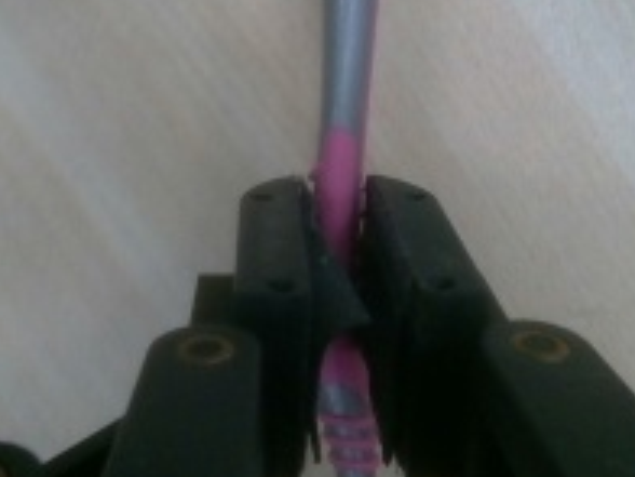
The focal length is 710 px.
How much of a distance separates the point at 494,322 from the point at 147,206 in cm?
7.0

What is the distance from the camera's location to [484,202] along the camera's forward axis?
0.124 meters

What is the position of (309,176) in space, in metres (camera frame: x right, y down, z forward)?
(-0.001, -0.010, 0.113)

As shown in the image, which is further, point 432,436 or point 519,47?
point 519,47

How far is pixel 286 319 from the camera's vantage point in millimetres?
74

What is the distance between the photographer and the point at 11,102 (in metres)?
0.120

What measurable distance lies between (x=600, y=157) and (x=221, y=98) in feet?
0.214

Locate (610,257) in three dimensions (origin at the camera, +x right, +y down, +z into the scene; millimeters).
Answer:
(51, 3, 127)

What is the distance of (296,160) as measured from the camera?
0.119m

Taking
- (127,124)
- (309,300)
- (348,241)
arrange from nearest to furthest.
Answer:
(309,300)
(348,241)
(127,124)

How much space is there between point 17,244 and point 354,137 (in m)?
0.067

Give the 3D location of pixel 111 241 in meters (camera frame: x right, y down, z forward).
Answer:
(-0.038, 0.001, 0.126)

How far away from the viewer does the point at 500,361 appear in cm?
6.9

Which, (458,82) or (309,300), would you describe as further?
(458,82)

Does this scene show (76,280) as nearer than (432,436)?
No

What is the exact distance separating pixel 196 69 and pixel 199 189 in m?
0.021

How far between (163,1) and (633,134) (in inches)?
3.24

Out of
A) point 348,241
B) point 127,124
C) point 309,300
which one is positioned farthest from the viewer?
point 127,124

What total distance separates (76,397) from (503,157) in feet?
0.299

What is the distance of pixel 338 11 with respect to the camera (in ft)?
0.304

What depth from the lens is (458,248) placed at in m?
0.083

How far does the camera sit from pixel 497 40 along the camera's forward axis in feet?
0.384

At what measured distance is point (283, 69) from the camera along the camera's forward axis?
118 millimetres
